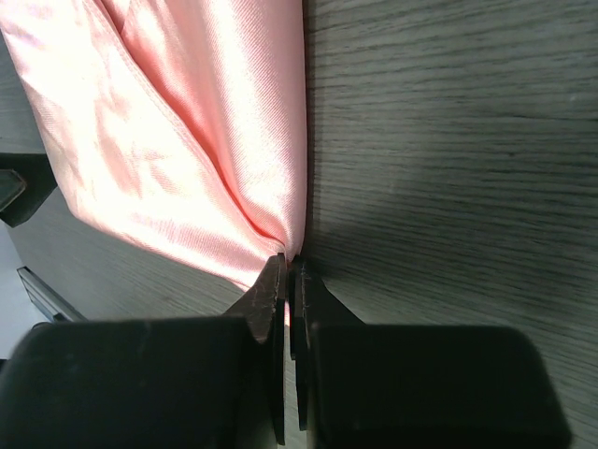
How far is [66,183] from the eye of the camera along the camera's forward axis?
26.6 centimetres

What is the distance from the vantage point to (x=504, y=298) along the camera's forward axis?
0.103m

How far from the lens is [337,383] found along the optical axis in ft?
0.102

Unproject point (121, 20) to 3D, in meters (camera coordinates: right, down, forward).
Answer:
(-0.082, -0.093, 0.166)

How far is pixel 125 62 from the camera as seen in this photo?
0.172 metres

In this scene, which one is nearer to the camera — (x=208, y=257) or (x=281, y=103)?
(x=281, y=103)

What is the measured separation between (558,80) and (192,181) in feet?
0.468

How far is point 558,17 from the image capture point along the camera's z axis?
0.074 m

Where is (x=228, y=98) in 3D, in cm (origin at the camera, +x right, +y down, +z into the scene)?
(-2.6, -4.5, 13.2)

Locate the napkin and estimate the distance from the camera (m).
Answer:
(186, 140), 0.164 m

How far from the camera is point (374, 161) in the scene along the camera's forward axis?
11.4 centimetres

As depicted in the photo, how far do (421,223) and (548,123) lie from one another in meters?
0.042

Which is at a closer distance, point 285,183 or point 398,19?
point 398,19

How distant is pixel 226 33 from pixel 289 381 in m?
0.108

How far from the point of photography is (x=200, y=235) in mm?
182

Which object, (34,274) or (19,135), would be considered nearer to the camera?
(19,135)

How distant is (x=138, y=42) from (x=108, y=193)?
4.24 inches

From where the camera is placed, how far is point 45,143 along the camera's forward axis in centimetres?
26.8
